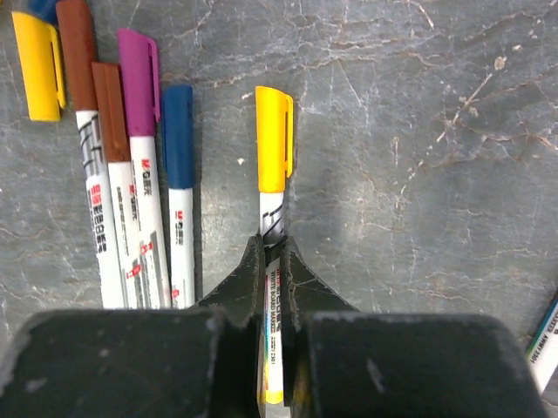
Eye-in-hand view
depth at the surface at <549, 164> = 13.6 centimeters
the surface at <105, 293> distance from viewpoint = 15.6 centimeters
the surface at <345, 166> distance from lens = 14.4 centimeters
